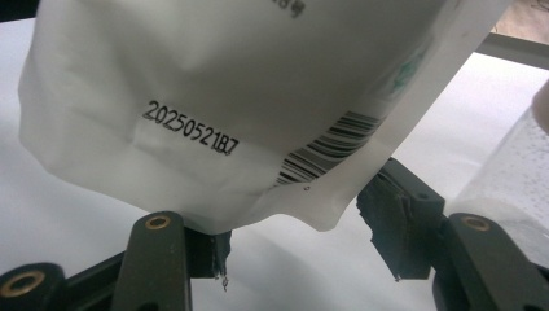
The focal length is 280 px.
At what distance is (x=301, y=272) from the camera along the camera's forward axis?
0.129 m

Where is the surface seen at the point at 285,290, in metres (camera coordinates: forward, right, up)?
(0.122, 0.005, -0.059)

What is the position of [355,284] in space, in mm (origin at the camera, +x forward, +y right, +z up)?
(127, 37, -59)

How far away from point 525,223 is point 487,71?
0.301 metres

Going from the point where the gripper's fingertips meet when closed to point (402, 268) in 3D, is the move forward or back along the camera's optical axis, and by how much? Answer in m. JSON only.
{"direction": "back", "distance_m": 0.038}

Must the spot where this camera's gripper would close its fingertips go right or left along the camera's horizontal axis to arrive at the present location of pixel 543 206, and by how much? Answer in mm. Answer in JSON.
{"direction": "right", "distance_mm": 83}

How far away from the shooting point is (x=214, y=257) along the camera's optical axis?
2.95 inches

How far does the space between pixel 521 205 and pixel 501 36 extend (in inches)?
64.94

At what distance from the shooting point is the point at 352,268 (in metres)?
0.133

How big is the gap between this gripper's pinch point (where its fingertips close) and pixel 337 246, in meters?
0.053

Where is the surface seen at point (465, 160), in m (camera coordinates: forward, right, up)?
(0.200, 0.137, -0.004)

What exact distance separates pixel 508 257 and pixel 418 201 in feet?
0.064

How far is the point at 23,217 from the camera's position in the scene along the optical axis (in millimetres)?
137

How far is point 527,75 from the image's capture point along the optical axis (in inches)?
12.81

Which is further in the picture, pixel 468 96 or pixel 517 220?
pixel 468 96

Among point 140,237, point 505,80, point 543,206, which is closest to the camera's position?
point 140,237

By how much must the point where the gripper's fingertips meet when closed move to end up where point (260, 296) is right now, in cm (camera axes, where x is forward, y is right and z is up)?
(0.8, -1.4, -5.4)

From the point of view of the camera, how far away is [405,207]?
0.236 feet

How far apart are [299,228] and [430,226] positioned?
0.272 ft

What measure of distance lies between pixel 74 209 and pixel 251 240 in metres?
0.092

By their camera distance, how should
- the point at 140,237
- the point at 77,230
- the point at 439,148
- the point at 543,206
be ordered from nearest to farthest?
1. the point at 140,237
2. the point at 543,206
3. the point at 77,230
4. the point at 439,148

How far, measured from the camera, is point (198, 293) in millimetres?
119

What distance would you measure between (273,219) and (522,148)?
10.9cm

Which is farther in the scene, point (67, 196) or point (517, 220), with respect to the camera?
point (67, 196)

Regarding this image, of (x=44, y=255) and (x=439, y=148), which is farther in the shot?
(x=439, y=148)

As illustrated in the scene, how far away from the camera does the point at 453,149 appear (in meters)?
0.208

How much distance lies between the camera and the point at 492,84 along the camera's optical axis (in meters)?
0.299
